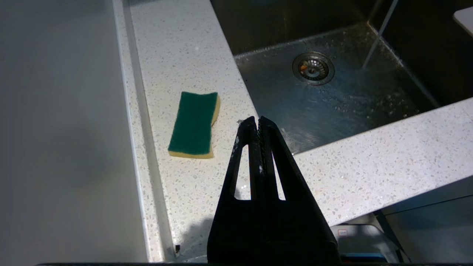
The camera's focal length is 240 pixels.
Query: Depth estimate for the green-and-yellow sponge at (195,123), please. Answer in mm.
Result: ~368 mm
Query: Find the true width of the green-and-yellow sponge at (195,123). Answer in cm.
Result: ~5.9 cm
